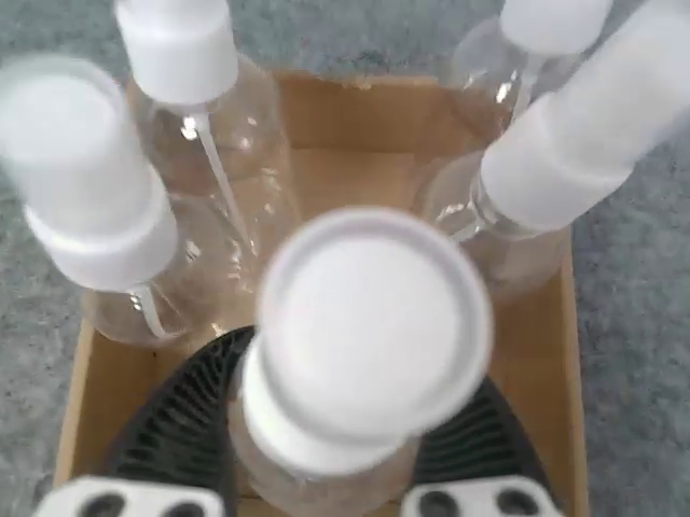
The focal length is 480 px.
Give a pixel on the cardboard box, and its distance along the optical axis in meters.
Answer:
(538, 357), 0.172 meters

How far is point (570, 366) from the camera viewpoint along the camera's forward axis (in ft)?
0.499

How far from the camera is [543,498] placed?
0.251 feet

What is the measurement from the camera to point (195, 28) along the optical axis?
0.103 metres

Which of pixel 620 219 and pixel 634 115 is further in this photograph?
pixel 620 219

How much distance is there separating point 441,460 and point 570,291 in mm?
95

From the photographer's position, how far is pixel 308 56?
0.265 metres

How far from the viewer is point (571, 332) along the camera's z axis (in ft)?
0.511

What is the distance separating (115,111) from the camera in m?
0.069

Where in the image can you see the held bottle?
(313,480)

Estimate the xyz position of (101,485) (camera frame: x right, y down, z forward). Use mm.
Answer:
(-38, 34, 74)

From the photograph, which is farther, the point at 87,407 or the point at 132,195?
the point at 87,407

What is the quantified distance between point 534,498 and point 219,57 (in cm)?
10.8

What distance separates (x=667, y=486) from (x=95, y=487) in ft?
0.669

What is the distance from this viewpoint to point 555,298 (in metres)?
0.164

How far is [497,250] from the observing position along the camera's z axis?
0.119 meters

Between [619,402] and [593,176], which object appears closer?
[593,176]

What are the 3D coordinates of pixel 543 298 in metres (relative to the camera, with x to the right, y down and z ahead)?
(0.067, 0.014, 0.173)

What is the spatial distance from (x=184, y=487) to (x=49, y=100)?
6.1 centimetres
